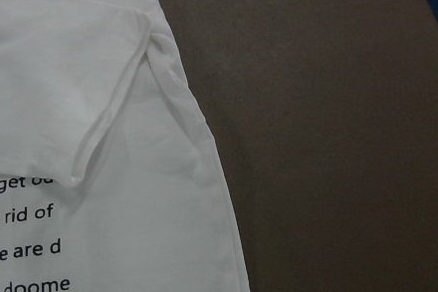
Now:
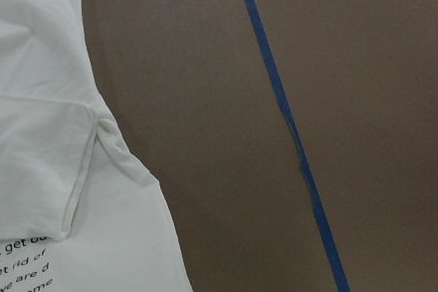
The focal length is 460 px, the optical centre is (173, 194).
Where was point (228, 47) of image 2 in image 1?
[417, 85]
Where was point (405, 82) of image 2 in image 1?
out of view
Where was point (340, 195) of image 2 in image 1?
out of view
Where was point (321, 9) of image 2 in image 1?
out of view
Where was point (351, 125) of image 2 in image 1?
out of view
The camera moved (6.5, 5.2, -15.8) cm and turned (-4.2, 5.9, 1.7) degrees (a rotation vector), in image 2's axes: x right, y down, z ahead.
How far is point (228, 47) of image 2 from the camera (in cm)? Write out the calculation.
In image 1: (417, 85)
Lens distortion: small
Corrected for the turn = (417, 85) rotated by (4.2, -5.9, -1.7) degrees = (360, 48)
Parallax in x = 360 − 228 = 132 px
Pixels from centre = 360 − 173 = 187 px
Depth = (focal length × move right − pixels from centre × move ahead) / parallax = (460 × 6.5 − 187 × (-15.8)) / 132 = (2990 − (-2954.6)) / 132 = 5944.6 / 132 = 45.0 cm
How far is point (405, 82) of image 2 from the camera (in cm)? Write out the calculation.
In image 1: out of view, so can't triangulate
Estimated depth ≈ 44.4 cm
